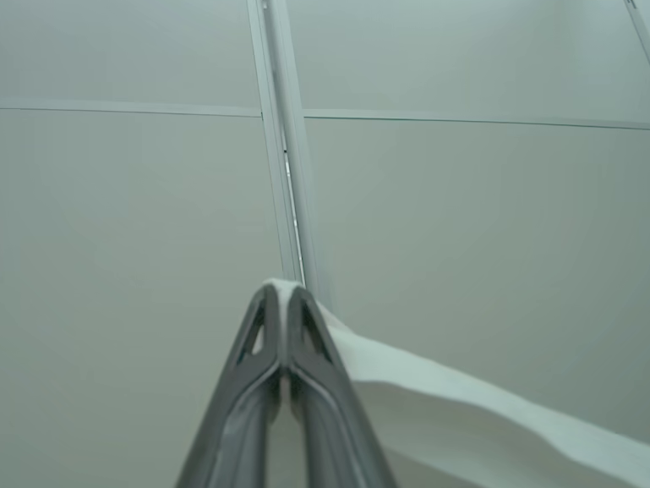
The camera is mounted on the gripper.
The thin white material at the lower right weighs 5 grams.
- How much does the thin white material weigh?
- 5 grams
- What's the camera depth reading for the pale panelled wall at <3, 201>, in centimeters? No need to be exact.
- 45 centimetres
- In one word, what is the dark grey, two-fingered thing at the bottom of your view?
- Gripper
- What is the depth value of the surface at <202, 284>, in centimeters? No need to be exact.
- 47 centimetres
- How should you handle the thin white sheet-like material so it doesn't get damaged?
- Keep a gentle but steady hold and move slowly so that it doesn't tear or slip.
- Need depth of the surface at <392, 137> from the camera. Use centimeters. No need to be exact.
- 62 centimetres
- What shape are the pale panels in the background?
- They look like flat rectangles with straight edges.
